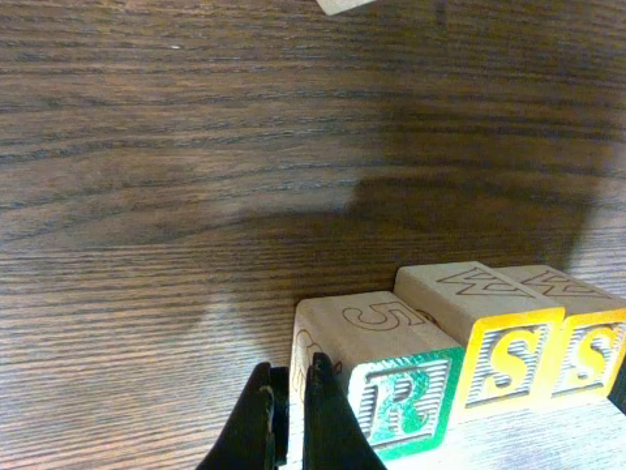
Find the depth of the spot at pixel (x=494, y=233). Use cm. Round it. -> 14 centimetres
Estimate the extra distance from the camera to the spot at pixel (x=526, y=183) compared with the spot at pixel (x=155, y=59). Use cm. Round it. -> 5 centimetres
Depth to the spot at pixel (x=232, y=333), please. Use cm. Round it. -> 11 centimetres
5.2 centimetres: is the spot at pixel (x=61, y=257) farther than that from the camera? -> yes
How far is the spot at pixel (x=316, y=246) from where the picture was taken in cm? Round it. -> 11 centimetres
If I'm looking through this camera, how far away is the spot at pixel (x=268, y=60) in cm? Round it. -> 9 centimetres
